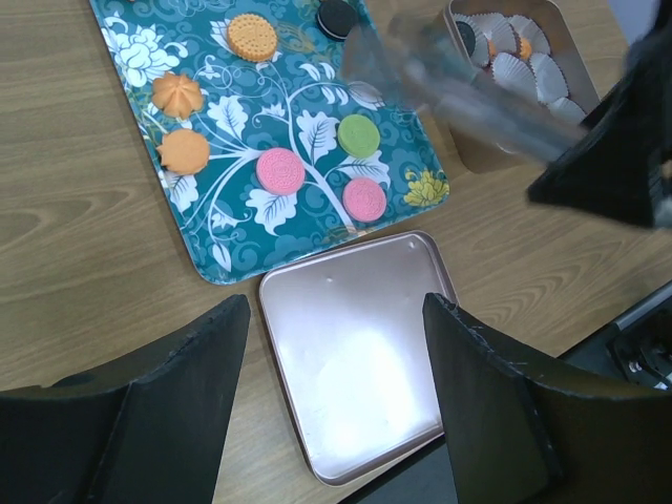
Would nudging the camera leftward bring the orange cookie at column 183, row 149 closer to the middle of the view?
Yes.
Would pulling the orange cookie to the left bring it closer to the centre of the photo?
No.
